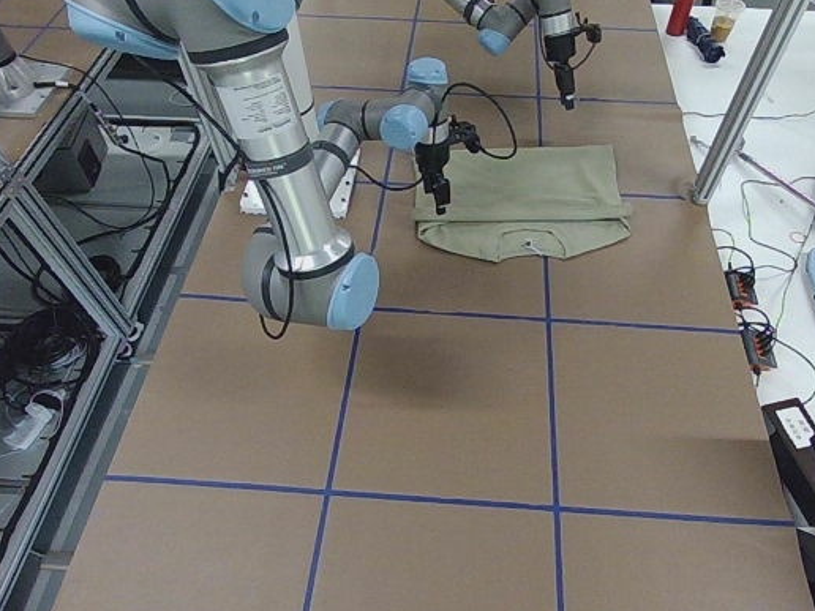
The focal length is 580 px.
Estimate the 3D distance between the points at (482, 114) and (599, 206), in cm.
48.1
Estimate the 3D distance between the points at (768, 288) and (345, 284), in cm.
110.9
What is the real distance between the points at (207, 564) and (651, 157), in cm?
139.5
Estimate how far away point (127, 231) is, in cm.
235.5
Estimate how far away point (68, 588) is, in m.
0.931
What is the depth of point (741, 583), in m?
0.934
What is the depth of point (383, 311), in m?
1.250
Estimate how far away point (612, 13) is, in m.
1.980
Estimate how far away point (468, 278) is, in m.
1.302
